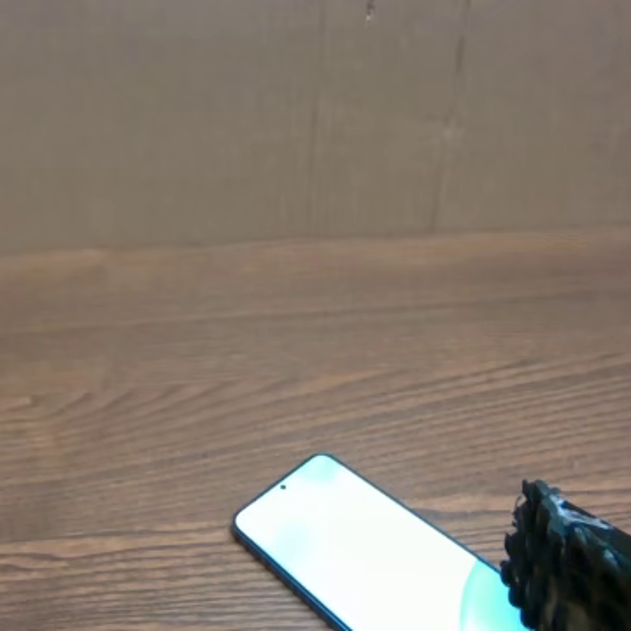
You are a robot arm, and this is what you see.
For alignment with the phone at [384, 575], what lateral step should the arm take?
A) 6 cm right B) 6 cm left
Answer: A)
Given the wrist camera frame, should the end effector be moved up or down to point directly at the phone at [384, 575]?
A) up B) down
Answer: B)
